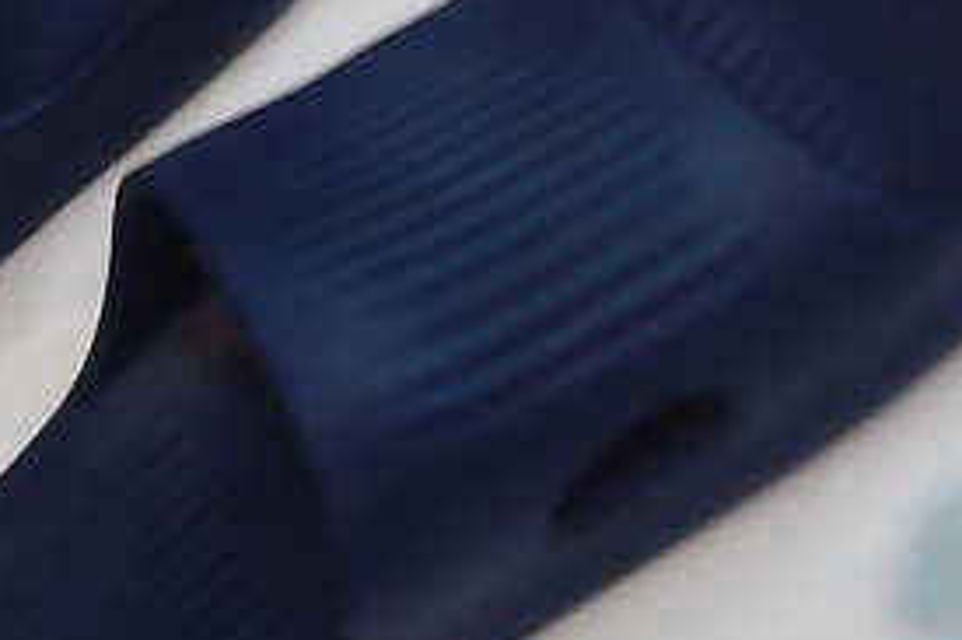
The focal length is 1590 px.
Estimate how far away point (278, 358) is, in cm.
25.0
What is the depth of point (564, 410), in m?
0.251
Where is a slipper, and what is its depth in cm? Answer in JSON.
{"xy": [470, 316], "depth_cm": 25.1}
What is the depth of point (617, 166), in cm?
25.7
